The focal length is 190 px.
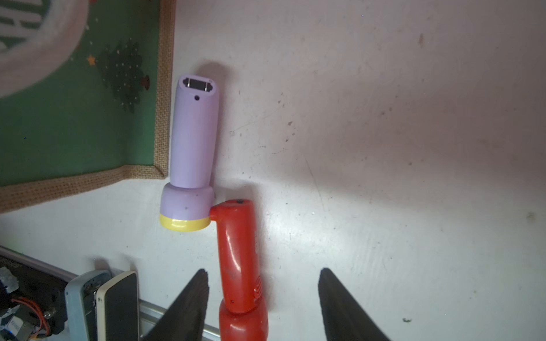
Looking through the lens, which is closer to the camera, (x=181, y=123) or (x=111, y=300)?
(x=181, y=123)

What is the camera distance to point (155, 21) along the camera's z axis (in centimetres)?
16.8

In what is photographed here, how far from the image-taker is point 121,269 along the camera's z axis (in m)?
0.222

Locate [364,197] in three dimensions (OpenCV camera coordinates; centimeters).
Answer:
(8.0, 2.2, 17.5)

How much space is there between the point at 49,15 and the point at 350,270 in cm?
25.8

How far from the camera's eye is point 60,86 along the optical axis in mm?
108

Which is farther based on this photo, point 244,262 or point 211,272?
point 211,272

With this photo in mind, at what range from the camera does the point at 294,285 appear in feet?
0.638

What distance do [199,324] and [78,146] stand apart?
0.133m

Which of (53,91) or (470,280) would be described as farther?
(470,280)

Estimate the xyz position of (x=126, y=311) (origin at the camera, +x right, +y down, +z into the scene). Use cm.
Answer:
(-16.2, 14.5, 20.7)

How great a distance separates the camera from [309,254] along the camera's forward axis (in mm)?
188

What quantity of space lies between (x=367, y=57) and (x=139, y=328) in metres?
0.357

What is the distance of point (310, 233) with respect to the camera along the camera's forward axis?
0.186m

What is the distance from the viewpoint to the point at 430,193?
168 millimetres

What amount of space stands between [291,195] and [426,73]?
140mm

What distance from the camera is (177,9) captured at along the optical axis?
176 mm

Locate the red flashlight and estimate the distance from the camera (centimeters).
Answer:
(238, 256), 16.0 centimeters
